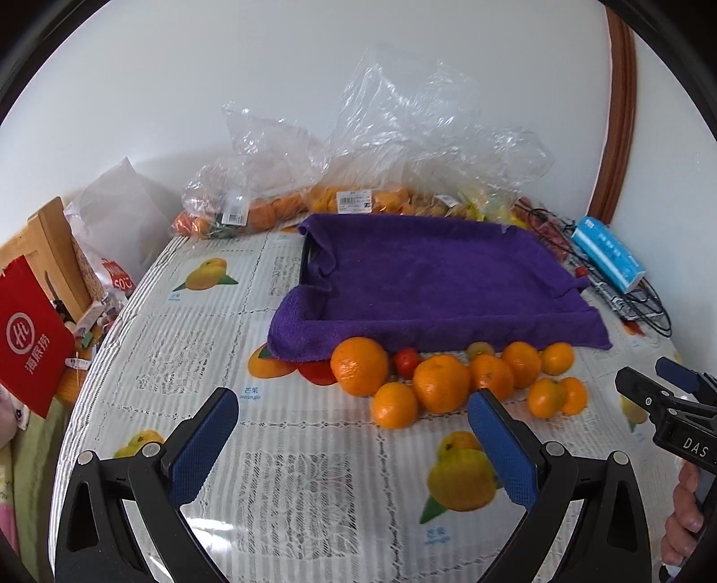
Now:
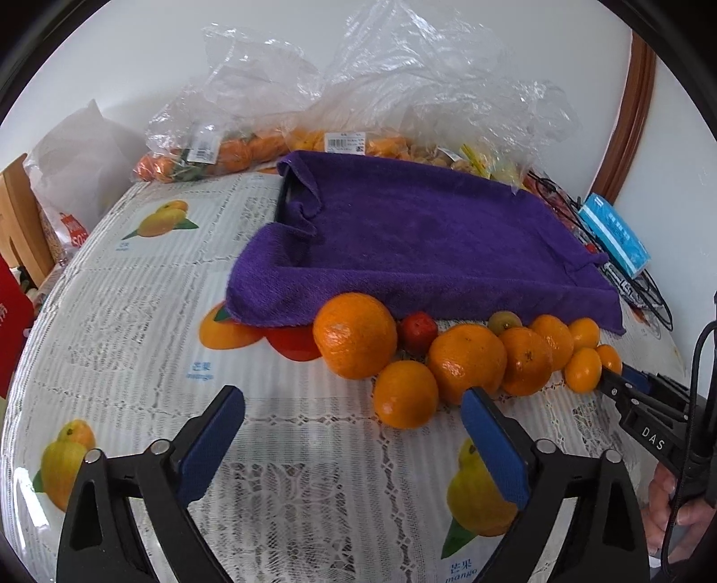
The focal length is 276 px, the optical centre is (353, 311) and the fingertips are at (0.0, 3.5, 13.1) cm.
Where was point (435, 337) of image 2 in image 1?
[417, 365]
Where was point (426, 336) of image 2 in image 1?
[412, 364]
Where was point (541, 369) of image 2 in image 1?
[500, 387]
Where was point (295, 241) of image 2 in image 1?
[316, 296]
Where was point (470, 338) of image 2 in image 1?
[440, 365]
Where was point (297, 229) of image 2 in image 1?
[317, 287]
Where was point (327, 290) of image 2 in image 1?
[339, 336]
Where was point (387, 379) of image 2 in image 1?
[380, 395]
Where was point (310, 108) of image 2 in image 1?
[321, 175]
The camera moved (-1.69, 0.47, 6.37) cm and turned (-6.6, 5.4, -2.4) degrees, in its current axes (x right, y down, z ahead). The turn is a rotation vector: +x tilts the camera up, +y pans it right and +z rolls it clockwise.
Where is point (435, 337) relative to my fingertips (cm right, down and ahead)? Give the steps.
In image 1: (417, 365)
Lens distortion: small
Corrected for the turn = (417, 365) rotated by (6.6, -5.4, 2.4) degrees = (388, 334)
Parallax in x = 388 − 435 = -47 px
Pixels from centre = 388 − 353 = 35 px
Depth = (focal length × move right − pixels from centre × move ahead) ÷ parallax = (276 × (-1.69) − 35 × 6.37) ÷ (-47) = (-466.44 − 222.95) ÷ (-47) = -689.39 ÷ (-47) = 14.7 cm
Right of the camera = (x − centre x) × depth ÷ focal length = (435 − 353) × 14.7 ÷ 276 = 4.4 cm
Down from the camera = (y − centre y) × depth ÷ focal length = (337 − 311) × 14.7 ÷ 276 = 1.4 cm
From the fingertips = (right, down, depth) − fingertips = (4.4, 1.4, 14.7) − (0.0, 3.5, 13.1) = (4.4, -2.1, 1.6) cm
If I closed now, would that point be between the fingertips? no
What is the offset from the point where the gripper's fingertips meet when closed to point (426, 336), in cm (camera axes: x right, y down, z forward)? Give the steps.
In image 1: (412, 364)
Lens distortion: small
Corrected for the turn = (412, 364) rotated by (6.6, -5.4, 2.4) degrees = (383, 333)
Parallax in x = 383 − 426 = -43 px
Pixels from centre = 383 − 353 = 30 px
Depth = (focal length × move right − pixels from centre × move ahead) ÷ parallax = (276 × (-1.69) − 30 × 6.37) ÷ (-43) = (-466.44 − 191.1) ÷ (-43) = -657.54 ÷ (-43) = 15.3 cm
Right of the camera ≈ 4.2 cm
Down from the camera ≈ 1.4 cm
From the fingertips = (right, down, depth) − fingertips = (4.2, 1.4, 15.3) − (0.0, 3.5, 13.1) = (4.2, -2.1, 2.2) cm
If I closed now, would that point be between the fingertips? no
